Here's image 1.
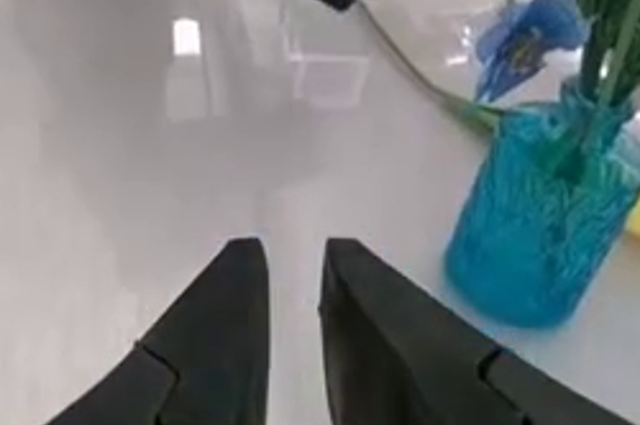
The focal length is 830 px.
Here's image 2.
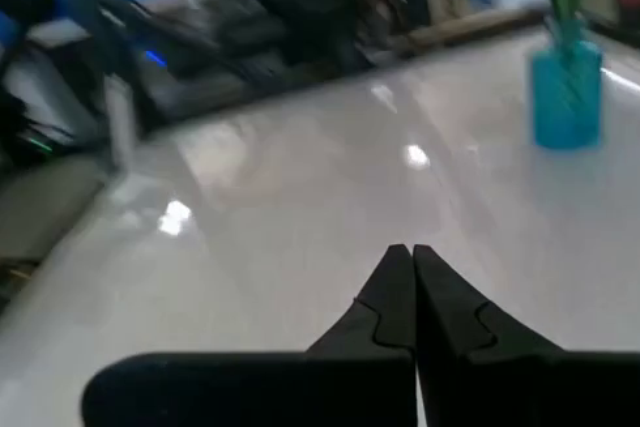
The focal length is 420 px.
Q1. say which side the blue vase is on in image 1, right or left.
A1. right

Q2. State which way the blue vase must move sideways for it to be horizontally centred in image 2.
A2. left

